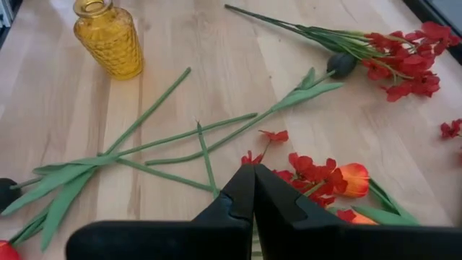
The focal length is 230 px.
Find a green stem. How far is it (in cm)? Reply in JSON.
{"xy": [186, 158], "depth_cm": 28.1}
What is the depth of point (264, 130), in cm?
30.3
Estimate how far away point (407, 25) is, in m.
0.407
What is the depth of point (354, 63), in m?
0.328
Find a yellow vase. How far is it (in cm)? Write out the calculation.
Position in the image: (105, 31)
Opposite edges: (90, 51), (131, 16)
Apparent size = √((131 − 90)² + (51 − 16)²) = 54 px
True size ≈ 6.9 cm
Distance = focal length × true size ÷ apparent size = 230 × 6.9 ÷ 54 = 29.4 cm
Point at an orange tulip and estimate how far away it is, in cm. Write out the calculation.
Position in the image: (355, 173)
Opposite edges: (350, 197), (357, 163)
Apparent size = √((357 − 350)² + (197 − 163)²) = 35 px
True size ≈ 3.6 cm
Distance = focal length × true size ÷ apparent size = 230 × 3.6 ÷ 35 = 23.7 cm
